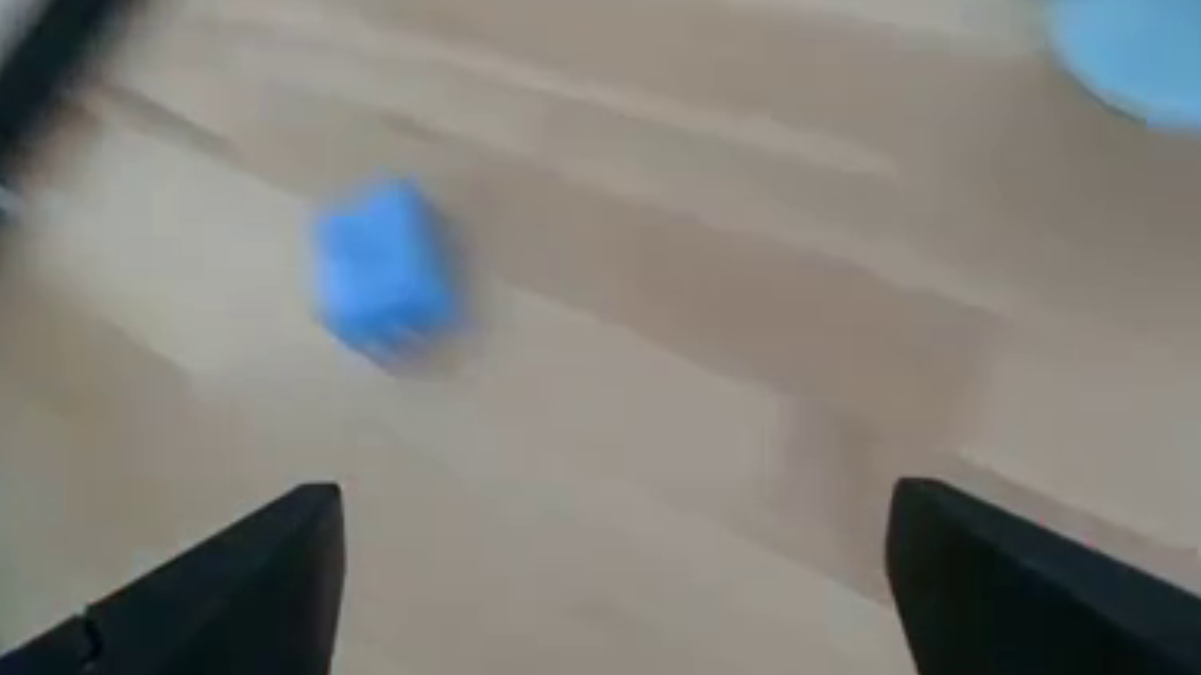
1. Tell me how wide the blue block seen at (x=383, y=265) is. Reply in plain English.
About 0.051 m.
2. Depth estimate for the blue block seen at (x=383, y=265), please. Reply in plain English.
The camera is 0.397 m from the blue block seen at (x=383, y=265).
